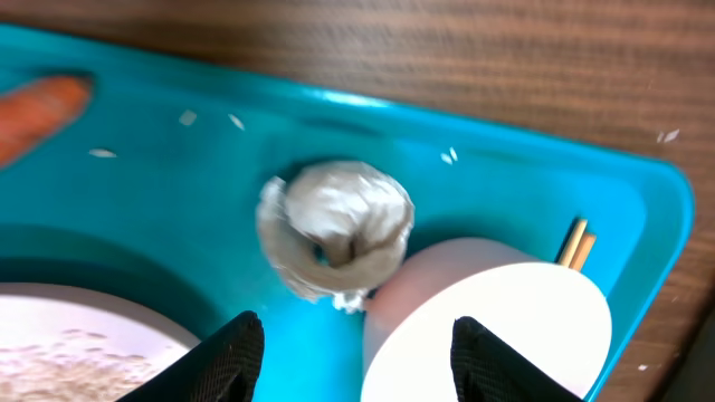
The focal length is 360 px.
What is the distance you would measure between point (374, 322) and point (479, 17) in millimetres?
138

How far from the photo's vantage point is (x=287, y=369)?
0.645 ft

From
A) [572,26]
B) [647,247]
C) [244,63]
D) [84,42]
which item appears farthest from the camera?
[647,247]

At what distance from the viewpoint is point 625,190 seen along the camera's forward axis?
19.6cm

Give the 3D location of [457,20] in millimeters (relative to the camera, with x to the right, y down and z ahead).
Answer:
(41, -75, 148)

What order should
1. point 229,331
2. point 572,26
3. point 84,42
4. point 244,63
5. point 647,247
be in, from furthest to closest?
point 647,247, point 572,26, point 244,63, point 84,42, point 229,331

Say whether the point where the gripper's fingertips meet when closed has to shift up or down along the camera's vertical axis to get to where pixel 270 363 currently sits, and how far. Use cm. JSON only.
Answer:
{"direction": "down", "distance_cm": 5.2}

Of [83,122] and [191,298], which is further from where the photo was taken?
[191,298]

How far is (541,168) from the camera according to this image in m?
0.180

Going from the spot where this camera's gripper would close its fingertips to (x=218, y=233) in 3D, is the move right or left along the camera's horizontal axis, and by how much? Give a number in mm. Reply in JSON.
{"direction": "left", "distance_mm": 60}

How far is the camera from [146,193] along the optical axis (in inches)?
5.76

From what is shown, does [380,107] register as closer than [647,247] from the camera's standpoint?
Yes

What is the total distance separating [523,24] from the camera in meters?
0.154

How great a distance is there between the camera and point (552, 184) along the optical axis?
186 mm

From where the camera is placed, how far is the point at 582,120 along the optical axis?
0.584 ft

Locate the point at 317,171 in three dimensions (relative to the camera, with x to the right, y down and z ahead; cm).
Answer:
(-1.6, -1.2, 14.3)

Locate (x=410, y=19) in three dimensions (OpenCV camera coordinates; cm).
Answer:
(2.1, -7.3, 14.4)

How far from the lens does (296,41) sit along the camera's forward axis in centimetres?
13.9

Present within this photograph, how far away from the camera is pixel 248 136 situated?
14.6cm

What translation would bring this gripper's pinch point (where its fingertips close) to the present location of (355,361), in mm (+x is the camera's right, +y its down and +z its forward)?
(0, 56, 110)

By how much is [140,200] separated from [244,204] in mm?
41

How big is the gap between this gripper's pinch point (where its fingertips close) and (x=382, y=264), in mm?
53

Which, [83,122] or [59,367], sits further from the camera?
[59,367]

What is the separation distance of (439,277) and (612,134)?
125 millimetres

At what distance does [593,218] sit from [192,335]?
0.217 metres

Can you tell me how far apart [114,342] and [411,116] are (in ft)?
0.545

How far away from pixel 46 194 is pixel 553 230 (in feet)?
0.775
